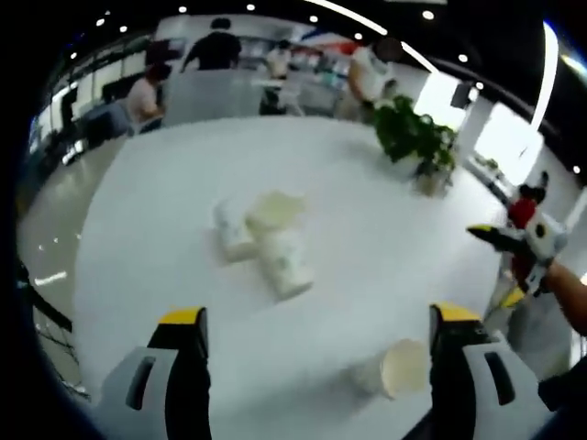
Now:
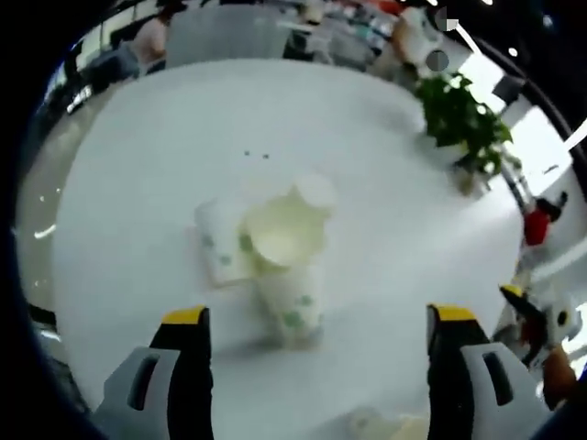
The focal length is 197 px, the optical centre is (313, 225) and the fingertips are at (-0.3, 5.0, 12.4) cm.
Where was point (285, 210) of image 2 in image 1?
[272, 199]
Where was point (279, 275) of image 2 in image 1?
[272, 236]
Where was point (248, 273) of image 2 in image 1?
[252, 240]
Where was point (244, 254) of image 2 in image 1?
[249, 231]
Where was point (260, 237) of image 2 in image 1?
[259, 213]
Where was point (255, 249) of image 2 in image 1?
[255, 221]
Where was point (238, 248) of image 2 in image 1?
[244, 225]
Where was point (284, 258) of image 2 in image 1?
[274, 223]
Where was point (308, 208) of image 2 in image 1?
[288, 198]
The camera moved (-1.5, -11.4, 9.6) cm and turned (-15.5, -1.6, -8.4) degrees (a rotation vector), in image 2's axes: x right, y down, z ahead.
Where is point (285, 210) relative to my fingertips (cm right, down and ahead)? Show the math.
In image 1: (272, 199)
Lens distortion: small
Without the rotation = (272, 199) rotated by (15.5, 1.6, 8.4) degrees = (283, 136)
Parallax in y = 136 − 210 = -74 px
Pixels from centre = 136 − 225 = -89 px
Depth = (focal length × move down − pixels from centre × move ahead) ÷ parallax = (197 × (-11.4) − (-89) × 9.6) ÷ (-74) = (-2245.8 − (-854.4)) ÷ (-74) = -1391.4 ÷ (-74) = 18.8 cm
Right of the camera = (x − centre x) × depth ÷ focal length = (285 − 313) × 18.8 ÷ 197 = -2.7 cm
Down from the camera = (y − centre y) × depth ÷ focal length = (210 − 225) × 18.8 ÷ 197 = -1.4 cm
From the fingertips = (right, down, depth) − fingertips = (-2.7, -1.4, 18.8) − (-0.3, 5.0, 12.4) = (-2.4, -6.4, 6.4) cm
Between the fingers? no
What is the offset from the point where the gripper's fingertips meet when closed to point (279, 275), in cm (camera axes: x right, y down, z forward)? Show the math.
In image 1: (272, 236)
Lens distortion: small
Without the rotation = (272, 236) rotated by (15.5, 1.6, 8.4) degrees = (280, 176)
Parallax in y = 176 − 275 = -99 px
Pixels from centre = 176 − 225 = -49 px
Depth = (focal length × move down − pixels from centre × move ahead) ÷ parallax = (197 × (-11.4) − (-49) × 9.6) ÷ (-99) = (-2245.8 − (-470.4)) ÷ (-99) = -1775.4 ÷ (-99) = 17.9 cm
Right of the camera ≈ -3.2 cm
Down from the camera ≈ 4.7 cm
From the fingertips = (right, down, depth) − fingertips = (-3.2, 4.7, 17.9) − (-0.3, 5.0, 12.4) = (-2.9, -0.3, 5.5) cm
Between the fingers? no
